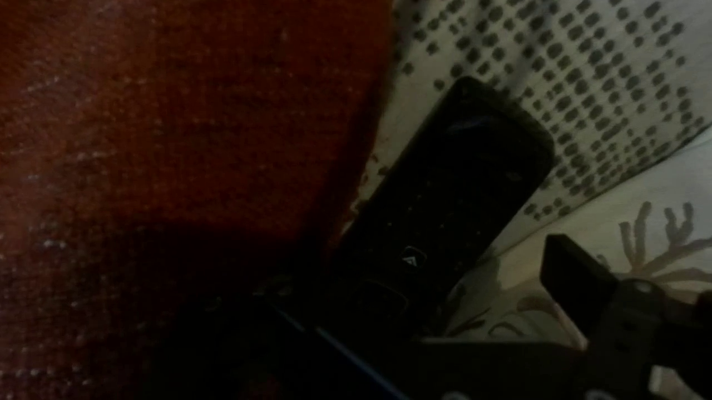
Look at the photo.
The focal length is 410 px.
> From the camera's point of view, is the dotted pillow seen at 601,83 or the red blanket seen at 194,139 farther away?
the dotted pillow
> Is point 45,255 farther from the camera than the black remote seen at 444,194, or is it the other way around?
the black remote seen at 444,194
> 20 centimeters — is point 100,251 closer than that to the camera?
yes
> Which one is farther, camera-wise: point 363,105 or point 619,83?
point 619,83
